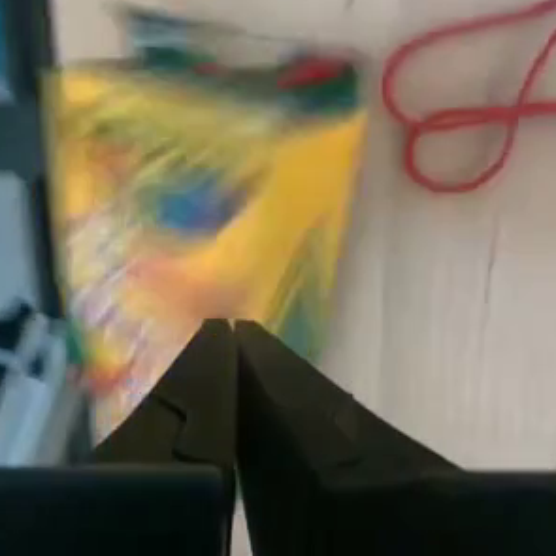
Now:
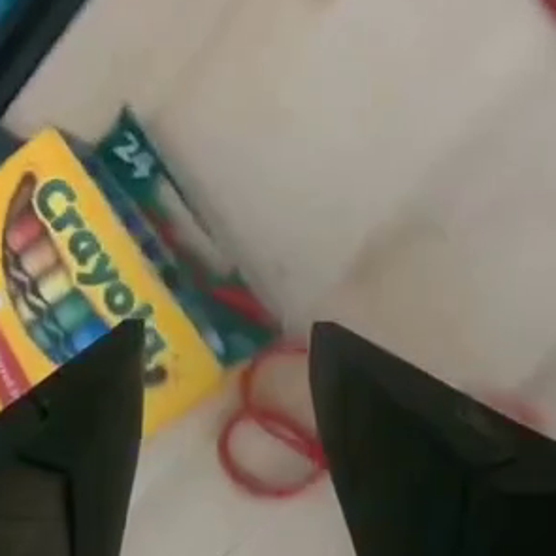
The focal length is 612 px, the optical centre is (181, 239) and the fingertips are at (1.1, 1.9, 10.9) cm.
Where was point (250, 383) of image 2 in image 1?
[392, 92]
